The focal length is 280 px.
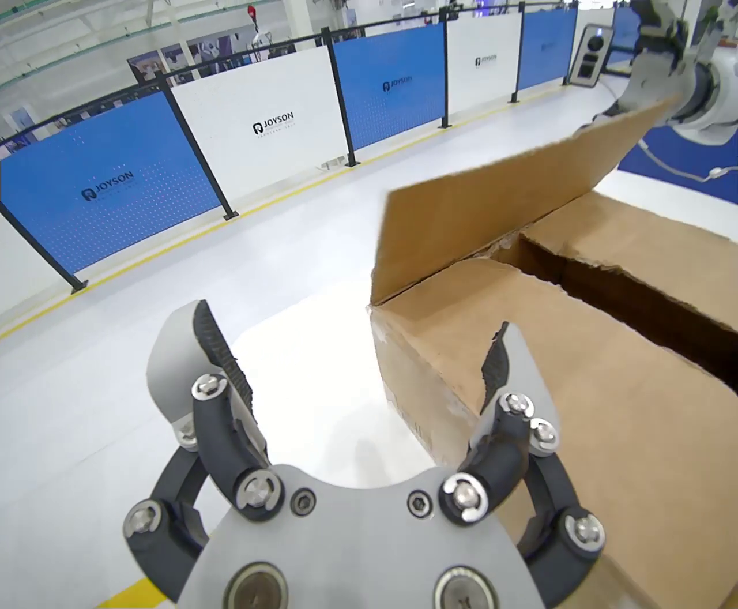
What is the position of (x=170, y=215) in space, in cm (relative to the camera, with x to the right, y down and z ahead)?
(-165.8, -84.6, 237.5)

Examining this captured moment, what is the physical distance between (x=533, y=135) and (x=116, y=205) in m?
3.984

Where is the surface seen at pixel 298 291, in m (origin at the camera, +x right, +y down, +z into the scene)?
(-0.350, -0.117, 1.615)

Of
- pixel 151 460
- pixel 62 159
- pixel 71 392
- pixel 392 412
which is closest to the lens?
pixel 392 412

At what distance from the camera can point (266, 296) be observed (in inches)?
64.75

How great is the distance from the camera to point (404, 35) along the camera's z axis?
2742 mm

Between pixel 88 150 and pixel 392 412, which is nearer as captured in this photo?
pixel 392 412

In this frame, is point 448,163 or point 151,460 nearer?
point 151,460

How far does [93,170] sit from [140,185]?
0.315m

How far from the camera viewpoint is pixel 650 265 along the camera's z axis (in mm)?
215

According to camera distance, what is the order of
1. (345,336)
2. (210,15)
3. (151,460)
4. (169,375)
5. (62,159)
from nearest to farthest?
(169,375) → (345,336) → (151,460) → (62,159) → (210,15)

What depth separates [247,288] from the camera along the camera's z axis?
5.707 ft

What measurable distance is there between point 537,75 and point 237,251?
528.0cm

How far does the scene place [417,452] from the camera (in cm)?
29.0

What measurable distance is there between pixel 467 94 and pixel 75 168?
432.6 centimetres

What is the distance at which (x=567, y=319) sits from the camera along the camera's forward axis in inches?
7.68

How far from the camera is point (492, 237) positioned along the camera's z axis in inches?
10.11

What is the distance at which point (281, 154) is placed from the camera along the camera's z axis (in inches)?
104.04

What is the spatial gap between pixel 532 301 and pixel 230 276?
76.95 inches

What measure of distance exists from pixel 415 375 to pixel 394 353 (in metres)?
0.028

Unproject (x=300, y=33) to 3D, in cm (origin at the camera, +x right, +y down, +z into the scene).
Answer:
(-56.8, -269.9, 251.7)

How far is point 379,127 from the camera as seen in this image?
3.075m

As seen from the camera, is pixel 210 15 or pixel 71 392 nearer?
pixel 71 392
